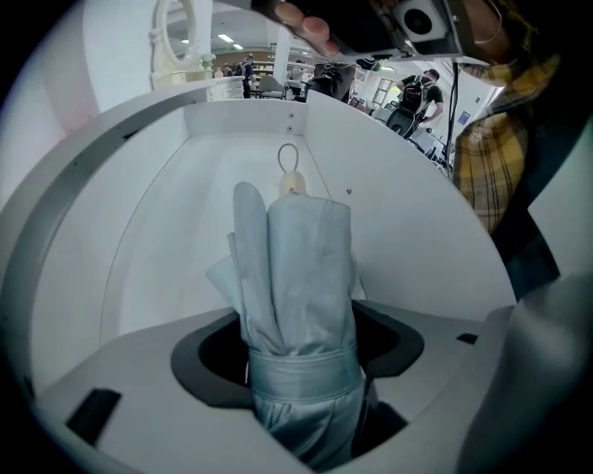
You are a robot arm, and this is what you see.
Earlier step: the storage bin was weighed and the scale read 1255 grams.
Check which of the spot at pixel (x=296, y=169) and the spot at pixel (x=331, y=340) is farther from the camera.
spot at pixel (x=296, y=169)

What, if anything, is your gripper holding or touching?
A folded umbrella

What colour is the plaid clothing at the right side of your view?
Mostly yellow, with dark lines

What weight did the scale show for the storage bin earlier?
The scale showed 1255 grams for the storage bin.

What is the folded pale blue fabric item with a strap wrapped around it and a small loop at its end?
It is a folded umbrella.

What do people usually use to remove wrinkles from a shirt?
A clothes iron

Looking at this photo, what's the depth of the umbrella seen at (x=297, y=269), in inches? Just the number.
2.9

